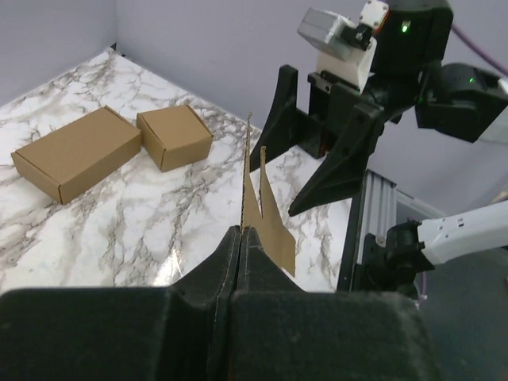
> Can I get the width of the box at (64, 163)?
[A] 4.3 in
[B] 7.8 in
A
